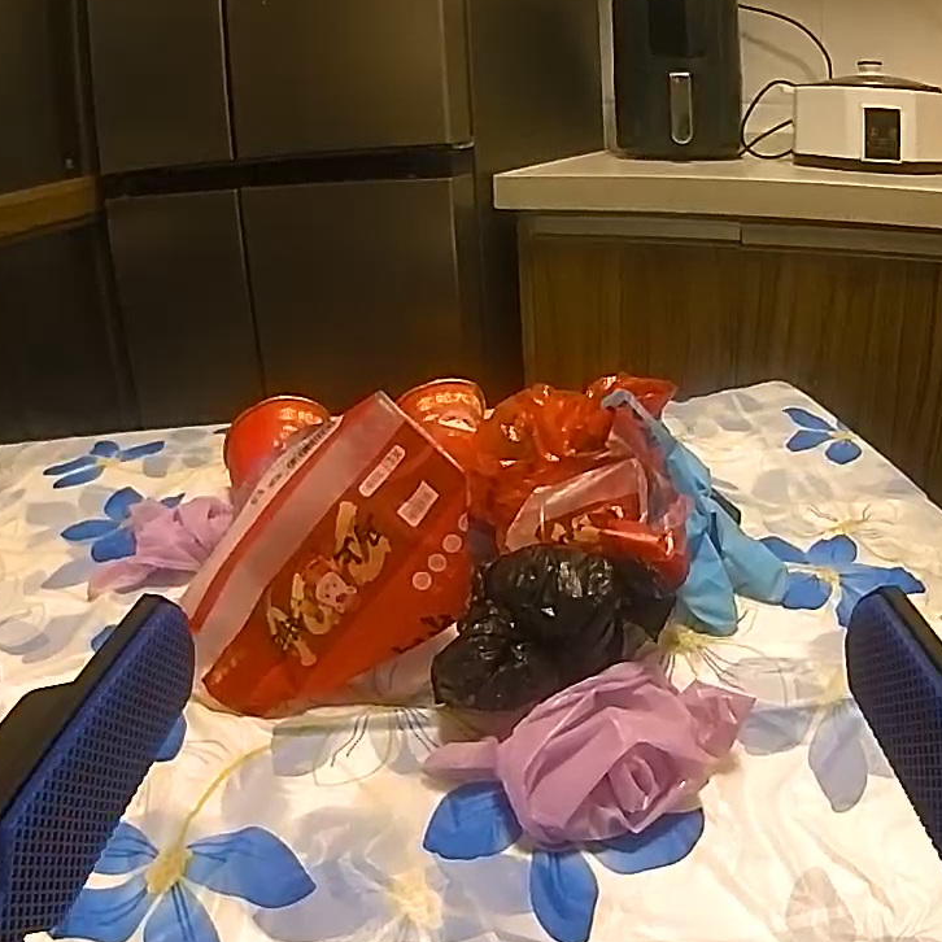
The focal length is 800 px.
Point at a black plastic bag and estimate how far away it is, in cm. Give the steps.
Location: (546, 616)
Edge pixels: (429, 679), (644, 566)
Span in pixels = sqrt((644 - 429)^2 + (679 - 566)^2) = 243 px
Physical span: about 9.5 cm
Distance = focal length * physical span / span in pixels = 800 * 9.5 / 243 = 31.3 cm
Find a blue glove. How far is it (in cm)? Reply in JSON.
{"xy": [714, 559], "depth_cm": 37.9}
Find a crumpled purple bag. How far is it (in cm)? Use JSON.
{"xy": [605, 759], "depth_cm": 25.9}
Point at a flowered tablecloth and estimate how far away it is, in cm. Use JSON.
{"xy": [391, 937], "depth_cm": 21.5}
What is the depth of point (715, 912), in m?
0.227
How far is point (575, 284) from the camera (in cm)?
111.3
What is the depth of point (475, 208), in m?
1.055
